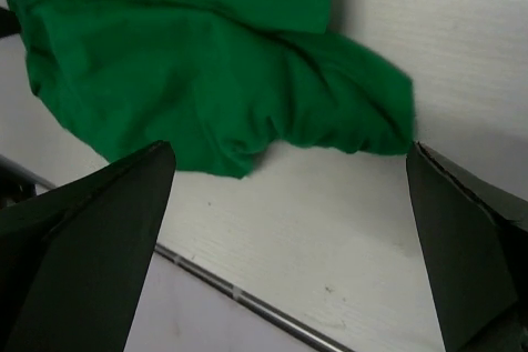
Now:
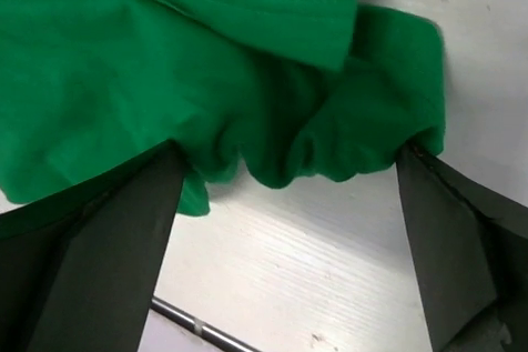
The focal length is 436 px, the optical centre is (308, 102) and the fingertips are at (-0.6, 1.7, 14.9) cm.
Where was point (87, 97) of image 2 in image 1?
[177, 84]
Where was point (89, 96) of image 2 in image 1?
[179, 83]
